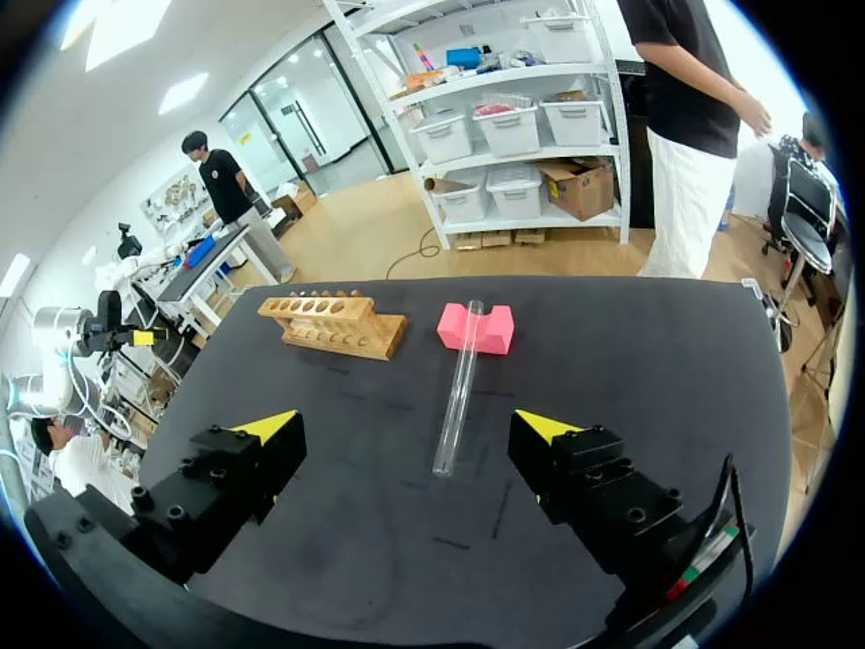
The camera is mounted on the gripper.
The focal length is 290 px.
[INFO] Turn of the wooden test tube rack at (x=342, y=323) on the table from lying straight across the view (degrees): 13 degrees
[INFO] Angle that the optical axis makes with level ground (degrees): 46 degrees
